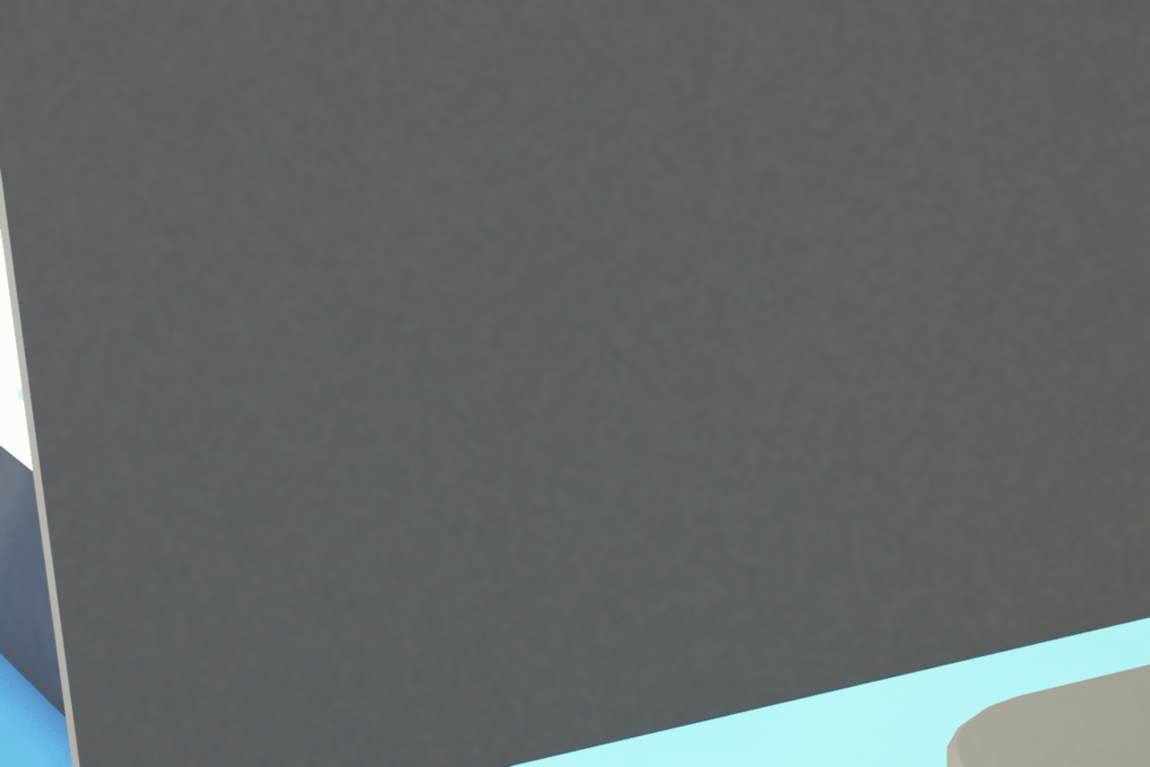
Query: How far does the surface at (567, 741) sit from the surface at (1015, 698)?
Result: Best guess: 0.166m.
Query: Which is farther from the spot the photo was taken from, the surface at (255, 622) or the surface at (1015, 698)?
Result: The surface at (1015, 698).
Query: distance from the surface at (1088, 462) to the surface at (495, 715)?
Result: Roughly 0.096m.
